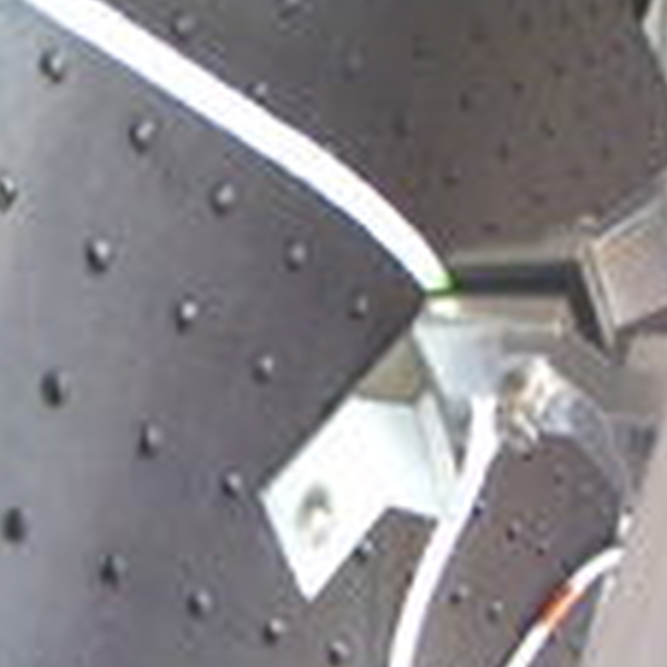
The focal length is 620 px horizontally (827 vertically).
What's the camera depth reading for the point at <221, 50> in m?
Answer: 0.154
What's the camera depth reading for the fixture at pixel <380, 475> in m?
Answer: 0.182
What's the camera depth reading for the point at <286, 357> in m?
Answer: 0.166
